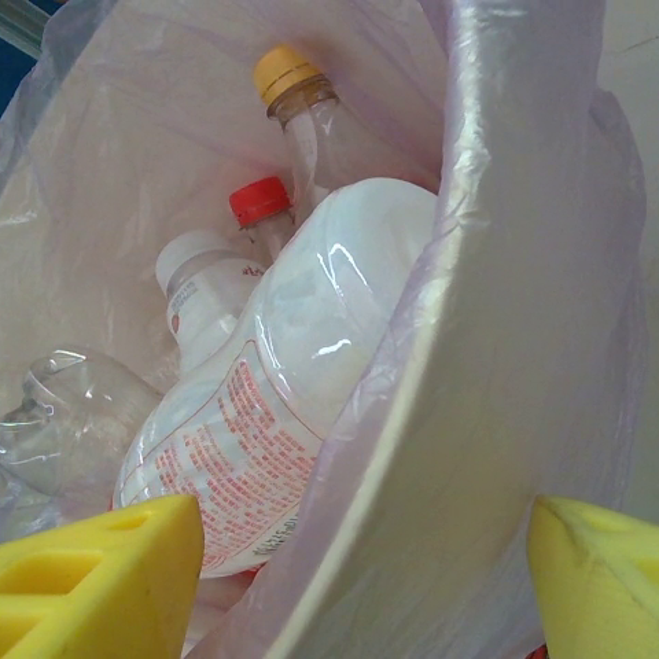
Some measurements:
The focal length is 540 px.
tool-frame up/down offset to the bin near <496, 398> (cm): 2.7 up
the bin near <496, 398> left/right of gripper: right
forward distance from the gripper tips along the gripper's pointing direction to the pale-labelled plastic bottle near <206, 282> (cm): 14.8
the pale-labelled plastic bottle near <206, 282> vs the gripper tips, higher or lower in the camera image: higher
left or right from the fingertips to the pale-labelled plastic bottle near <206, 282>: left
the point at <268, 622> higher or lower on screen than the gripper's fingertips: lower
